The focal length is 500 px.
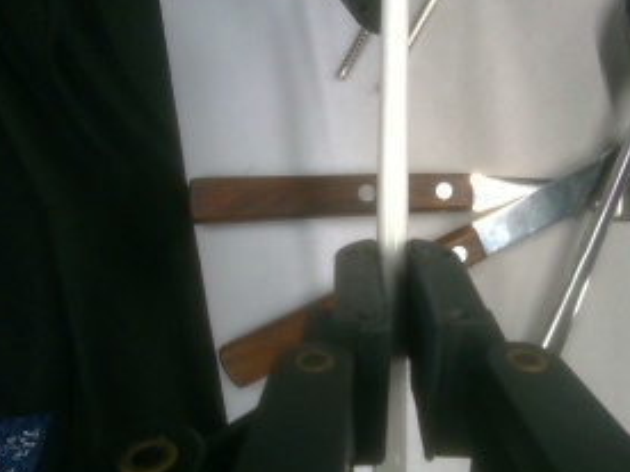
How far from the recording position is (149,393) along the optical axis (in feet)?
0.744

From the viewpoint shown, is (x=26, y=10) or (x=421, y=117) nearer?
(x=421, y=117)

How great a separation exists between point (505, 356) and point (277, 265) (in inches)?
4.70

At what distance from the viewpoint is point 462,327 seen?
0.069 meters

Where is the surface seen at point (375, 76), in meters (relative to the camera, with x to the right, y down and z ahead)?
(0.023, -0.059, 0.182)

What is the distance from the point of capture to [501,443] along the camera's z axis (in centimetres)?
5.9

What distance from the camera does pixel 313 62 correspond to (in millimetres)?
183

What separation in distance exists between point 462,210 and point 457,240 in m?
0.011

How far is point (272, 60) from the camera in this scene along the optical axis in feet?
0.602

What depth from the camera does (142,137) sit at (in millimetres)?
247

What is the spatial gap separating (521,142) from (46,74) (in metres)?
0.216

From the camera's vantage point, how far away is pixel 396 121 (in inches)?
3.38

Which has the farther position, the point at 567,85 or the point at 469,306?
the point at 567,85

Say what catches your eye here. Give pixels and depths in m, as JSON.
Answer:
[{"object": "white stick", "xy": [391, 110], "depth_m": 0.086}]

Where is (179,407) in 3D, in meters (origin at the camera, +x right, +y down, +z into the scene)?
(-0.060, 0.077, 0.224)

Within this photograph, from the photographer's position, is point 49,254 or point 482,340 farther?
point 49,254

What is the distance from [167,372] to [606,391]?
18.0cm

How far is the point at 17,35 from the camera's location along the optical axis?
0.243m
